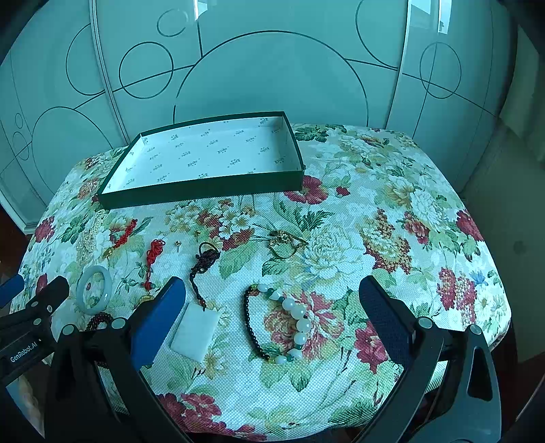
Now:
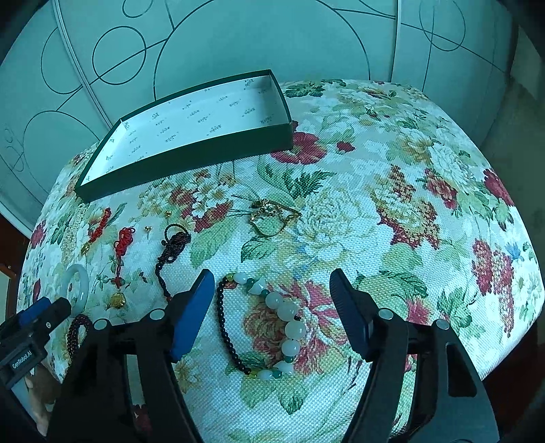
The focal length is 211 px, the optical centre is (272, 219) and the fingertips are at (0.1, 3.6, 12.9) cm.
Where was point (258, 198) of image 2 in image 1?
[274, 228]
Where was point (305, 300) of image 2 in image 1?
[310, 305]
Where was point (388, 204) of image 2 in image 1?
[372, 239]
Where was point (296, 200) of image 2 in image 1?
[304, 232]
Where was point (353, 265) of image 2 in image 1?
[344, 282]
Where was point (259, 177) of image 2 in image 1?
[275, 211]
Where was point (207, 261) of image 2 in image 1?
[234, 274]
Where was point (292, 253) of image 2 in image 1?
[301, 271]
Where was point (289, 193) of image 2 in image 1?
[298, 226]
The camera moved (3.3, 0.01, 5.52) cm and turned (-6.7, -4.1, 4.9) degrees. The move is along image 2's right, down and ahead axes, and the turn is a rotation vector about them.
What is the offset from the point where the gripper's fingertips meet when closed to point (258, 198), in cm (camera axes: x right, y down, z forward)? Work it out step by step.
In image 1: (274, 228)
Lens distortion: small
Corrected for the turn = (274, 228) rotated by (6.7, 4.1, -4.9) degrees = (289, 202)
Disparity in x = 289 - 258 = 31 px
Pixels from centre = 289 - 272 = 17 px
Depth = (focal length · move right - pixels from centre · move ahead) / disparity = (211 · 3.3 - 17 · 5.52) / 31 = (696.3 - 93.84) / 31 = 602.46 / 31 = 19.4 cm
Right of the camera = (x - centre x) · depth / focal length = (258 - 272) · 19.4 / 211 = -1.3 cm
Down from the camera = (y - centre y) · depth / focal length = (198 - 219) · 19.4 / 211 = -1.9 cm
Offset = (right, down, depth) - fingertips = (-1.3, -1.9, 19.4) - (0.1, 3.6, 12.9) = (-1.4, -5.5, 6.5) cm
If I closed now, would that point be between the fingertips? no
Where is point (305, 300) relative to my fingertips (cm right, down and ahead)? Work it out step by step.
In image 1: (310, 305)
Lens distortion: too large to triangulate
Depth ≈ 13.9 cm
Right of the camera ≈ 2.3 cm
Down from the camera ≈ 5.7 cm
Offset = (right, down, depth) - fingertips = (2.3, 5.7, 13.9) - (0.1, 3.6, 12.9) = (2.2, 2.1, 1.0) cm
If I closed now, would that point be between the fingertips? no
